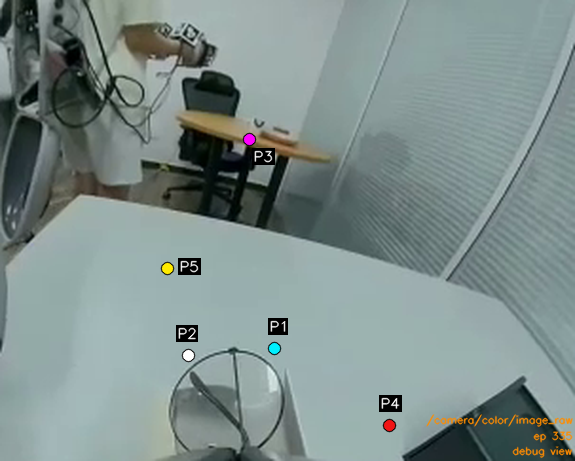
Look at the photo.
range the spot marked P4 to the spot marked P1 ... 5in
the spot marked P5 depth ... 13in
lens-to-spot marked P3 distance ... 58in
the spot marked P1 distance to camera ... 11in
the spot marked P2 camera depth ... 9in
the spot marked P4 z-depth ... 9in
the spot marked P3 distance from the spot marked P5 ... 49in
